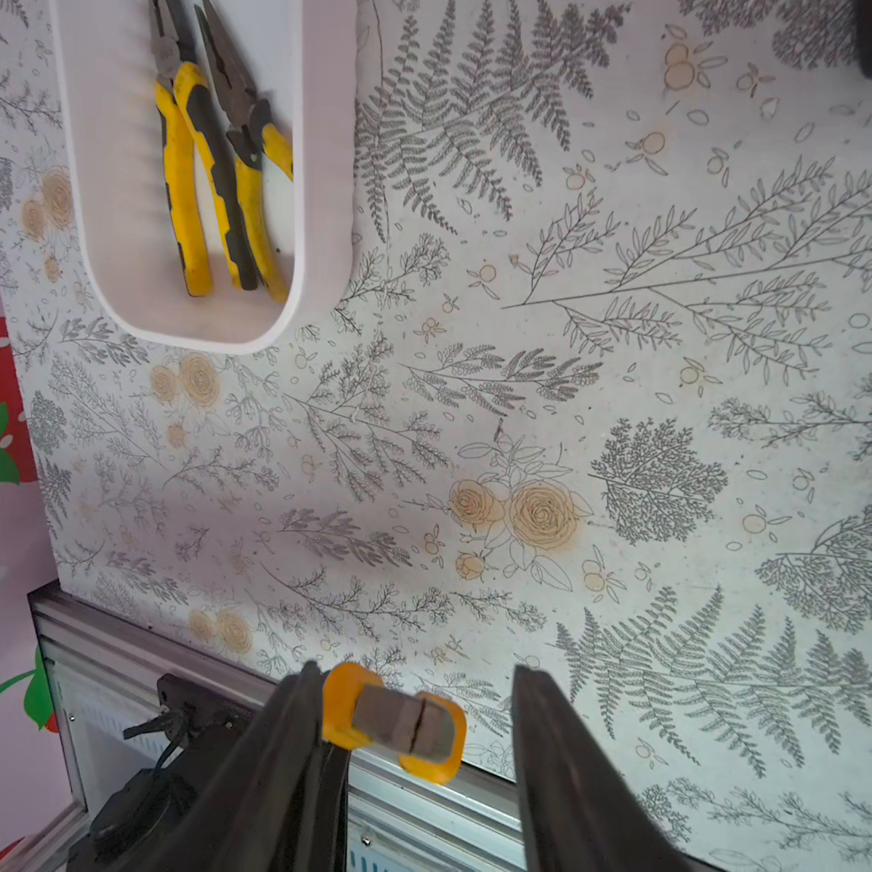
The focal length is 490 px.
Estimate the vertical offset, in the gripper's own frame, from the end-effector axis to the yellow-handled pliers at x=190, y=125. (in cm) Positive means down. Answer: -10.8
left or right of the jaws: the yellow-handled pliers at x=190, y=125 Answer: left
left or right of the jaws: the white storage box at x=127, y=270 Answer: left
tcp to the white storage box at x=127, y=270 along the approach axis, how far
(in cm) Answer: 25.3
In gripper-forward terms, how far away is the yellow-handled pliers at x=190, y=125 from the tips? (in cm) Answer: 27.4
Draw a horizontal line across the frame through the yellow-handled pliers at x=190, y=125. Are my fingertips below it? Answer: yes
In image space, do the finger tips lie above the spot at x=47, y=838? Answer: yes
